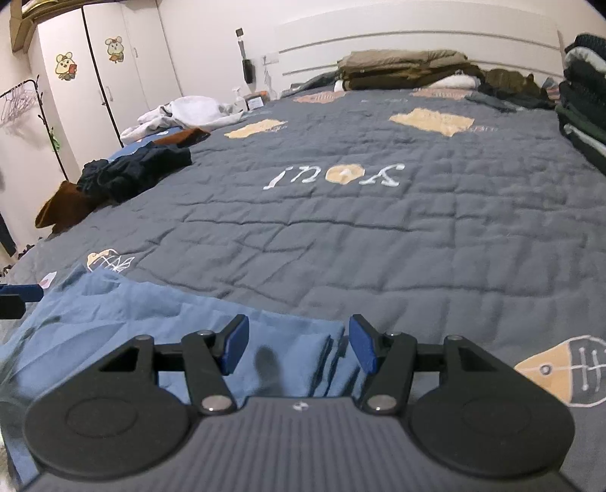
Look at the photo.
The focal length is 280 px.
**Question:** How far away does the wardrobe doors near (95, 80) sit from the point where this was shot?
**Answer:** 1.349 metres

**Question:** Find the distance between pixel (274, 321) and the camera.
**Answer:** 0.170 metres

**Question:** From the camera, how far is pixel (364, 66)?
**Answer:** 1.045 metres

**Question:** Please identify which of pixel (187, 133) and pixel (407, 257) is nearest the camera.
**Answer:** pixel (407, 257)

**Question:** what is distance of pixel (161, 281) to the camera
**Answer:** 0.282 metres

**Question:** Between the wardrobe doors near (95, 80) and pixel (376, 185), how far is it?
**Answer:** 2.239 metres

